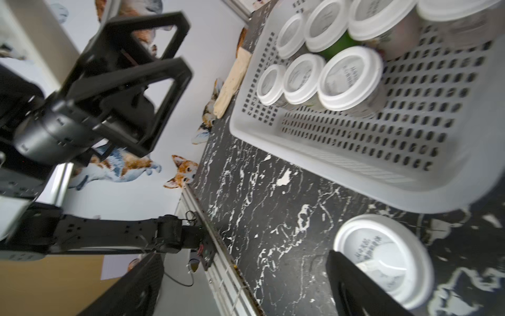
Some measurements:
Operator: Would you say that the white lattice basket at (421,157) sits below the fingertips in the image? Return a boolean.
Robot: False
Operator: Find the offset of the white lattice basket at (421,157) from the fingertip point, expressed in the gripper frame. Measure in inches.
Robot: right 7.9, up 0.0, forward 4.7
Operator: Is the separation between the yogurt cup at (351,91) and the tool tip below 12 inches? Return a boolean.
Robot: True
